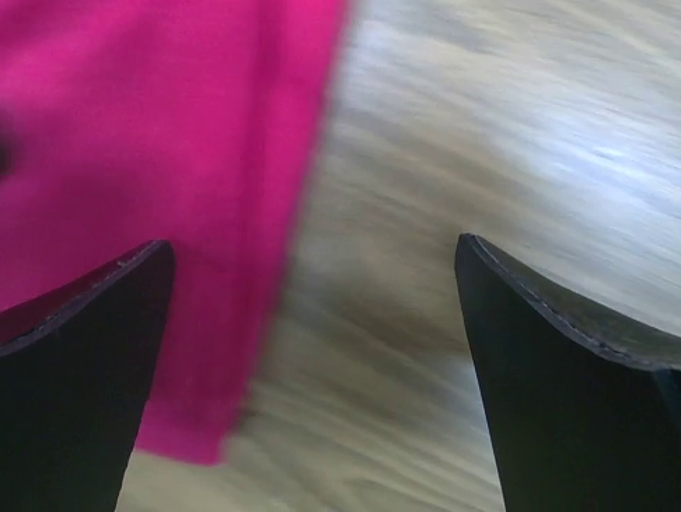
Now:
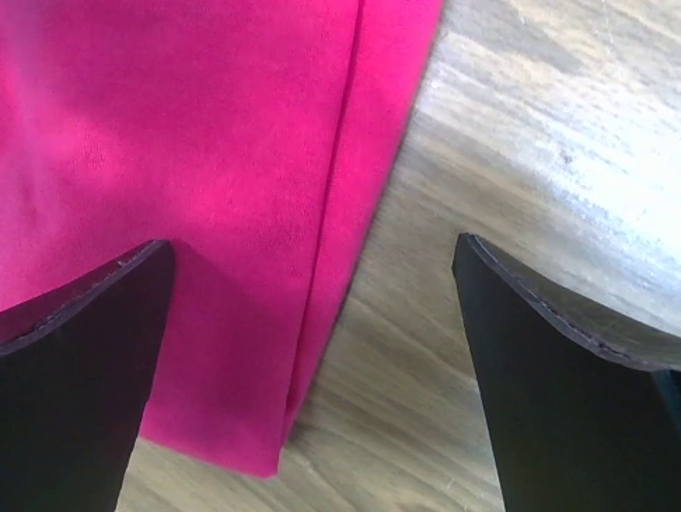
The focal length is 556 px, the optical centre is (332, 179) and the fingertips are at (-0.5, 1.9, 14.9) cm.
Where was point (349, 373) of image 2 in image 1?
[287, 357]
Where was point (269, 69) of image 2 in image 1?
[183, 66]
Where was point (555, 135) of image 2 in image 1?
[469, 113]
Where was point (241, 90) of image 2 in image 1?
[157, 90]
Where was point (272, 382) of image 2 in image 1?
[213, 366]
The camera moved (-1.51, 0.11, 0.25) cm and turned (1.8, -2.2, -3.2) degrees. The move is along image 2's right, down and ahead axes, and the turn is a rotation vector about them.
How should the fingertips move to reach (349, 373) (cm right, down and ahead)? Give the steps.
Same point in image 1: (287, 357)
Lens distortion: small
With the camera's turn undone = (287, 357) rotated by (-1.8, 2.2, 3.2) degrees = (298, 374)
Shift in x = 298 - 349 = -51 px
Pixels from centre = 298 - 332 = -34 px
Depth = (focal length * move right - pixels from centre * move ahead) / shift = (556 * (-1.51) - (-34) * 0.25) / (-51) = (-839.56 - (-8.5)) / (-51) = -831.06 / (-51) = 16.3 cm
Right of the camera = (x - centre x) * depth / focal length = (349 - 332) * 16.3 / 556 = 0.5 cm
Down from the camera = (y - centre y) * depth / focal length = (373 - 179) * 16.3 / 556 = 5.7 cm
From the fingertips = (right, down, depth) - fingertips = (0.5, 5.7, 16.3) - (-0.5, 1.9, 14.9) = (1.0, 3.8, 1.4) cm
Would closing now pinch that exact spot? no
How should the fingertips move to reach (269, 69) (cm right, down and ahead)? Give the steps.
Same point in image 1: (183, 66)
Lens distortion: small
With the camera's turn undone = (183, 66) rotated by (-1.8, 2.2, 3.2) degrees = (212, 78)
Shift in x = 212 - 269 = -57 px
Pixels from centre = 212 - 332 = -120 px
Depth = (focal length * move right - pixels from centre * move ahead) / shift = (556 * (-1.51) - (-120) * 0.25) / (-57) = (-839.56 - (-30)) / (-57) = -809.56 / (-57) = 14.2 cm
Right of the camera = (x - centre x) * depth / focal length = (269 - 332) * 14.2 / 556 = -1.6 cm
Down from the camera = (y - centre y) * depth / focal length = (69 - 179) * 14.2 / 556 = -2.8 cm
From the fingertips = (right, down, depth) - fingertips = (-1.6, -2.8, 14.2) - (-0.5, 1.9, 14.9) = (-1.1, -4.7, -0.7) cm
Would closing now pinch that exact spot? no
